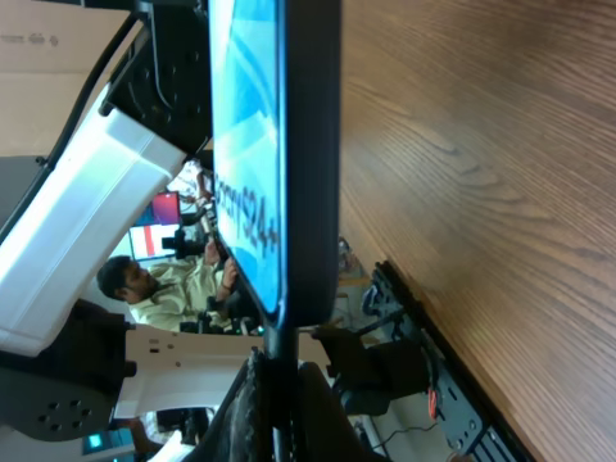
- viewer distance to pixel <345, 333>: 49.2 centimetres
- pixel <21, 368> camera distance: 28.4 centimetres
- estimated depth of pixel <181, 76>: 23.0 centimetres
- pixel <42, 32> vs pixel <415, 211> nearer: pixel <415, 211>
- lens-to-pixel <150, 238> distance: 327.5 centimetres
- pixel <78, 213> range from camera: 26.2 centimetres
